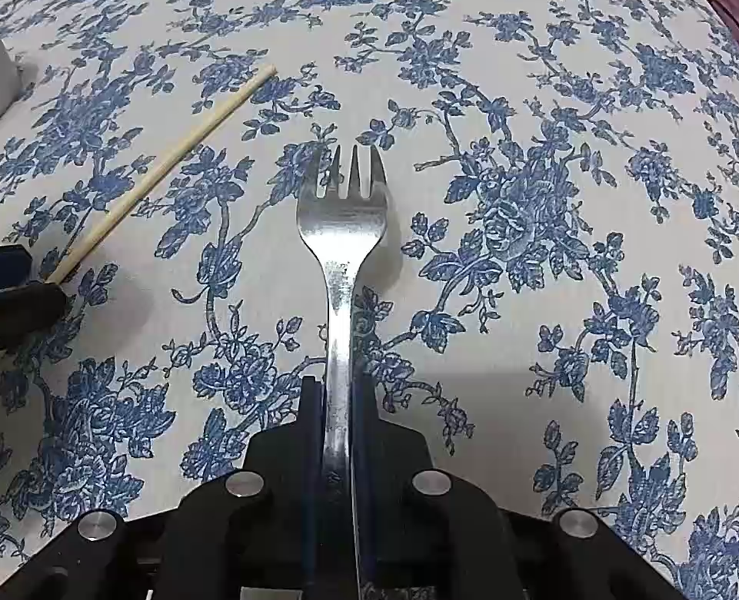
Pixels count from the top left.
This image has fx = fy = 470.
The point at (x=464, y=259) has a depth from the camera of 0.176 m.
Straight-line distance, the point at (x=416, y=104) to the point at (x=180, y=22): 0.174 m.
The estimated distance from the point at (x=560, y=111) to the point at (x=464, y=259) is 0.114 m.
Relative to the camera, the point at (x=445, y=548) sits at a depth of 0.068 m.
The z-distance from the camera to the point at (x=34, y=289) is 0.138 m.
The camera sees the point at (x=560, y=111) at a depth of 0.220 m.
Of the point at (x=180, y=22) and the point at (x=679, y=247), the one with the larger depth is the point at (x=180, y=22).
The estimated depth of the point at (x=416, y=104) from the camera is 0.216 m.
